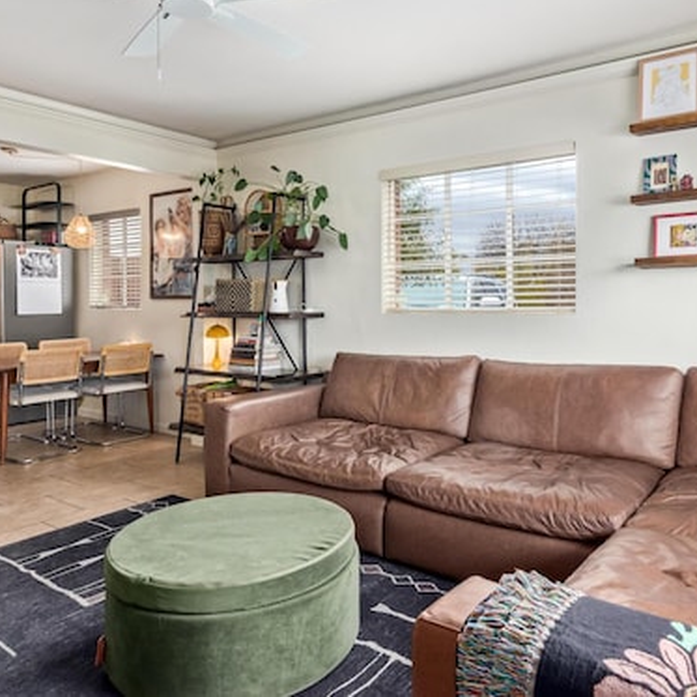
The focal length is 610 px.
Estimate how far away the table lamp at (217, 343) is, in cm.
474.4
